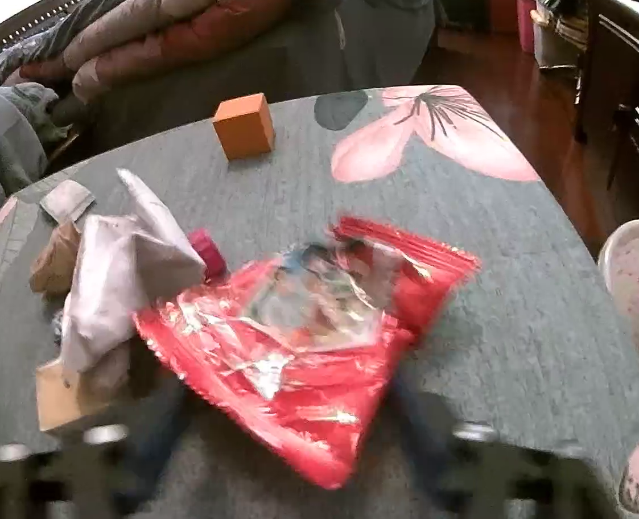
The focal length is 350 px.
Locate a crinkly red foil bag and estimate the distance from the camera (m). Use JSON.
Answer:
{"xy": [302, 328], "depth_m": 0.106}

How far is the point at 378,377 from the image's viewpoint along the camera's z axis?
0.094 m

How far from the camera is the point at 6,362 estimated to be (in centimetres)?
15.5

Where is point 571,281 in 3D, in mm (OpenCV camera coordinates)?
(120, 9, 134)

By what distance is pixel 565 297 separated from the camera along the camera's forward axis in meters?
0.130

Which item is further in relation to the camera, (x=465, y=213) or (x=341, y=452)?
(x=465, y=213)

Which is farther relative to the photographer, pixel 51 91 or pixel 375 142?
pixel 51 91

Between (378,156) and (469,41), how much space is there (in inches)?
91.88

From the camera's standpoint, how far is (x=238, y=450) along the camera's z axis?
11.4cm

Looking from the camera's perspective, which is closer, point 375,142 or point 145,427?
point 145,427

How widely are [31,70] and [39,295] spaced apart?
39.27 inches

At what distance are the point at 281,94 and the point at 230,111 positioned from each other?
0.947ft

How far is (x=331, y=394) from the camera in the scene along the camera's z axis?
9.1cm

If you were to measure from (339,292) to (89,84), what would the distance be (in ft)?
2.519

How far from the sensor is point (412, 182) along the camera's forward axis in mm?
195

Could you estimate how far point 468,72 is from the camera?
1.489 metres

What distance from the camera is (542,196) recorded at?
0.566ft

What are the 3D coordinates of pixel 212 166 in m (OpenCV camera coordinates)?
(-0.078, -0.069, 0.243)
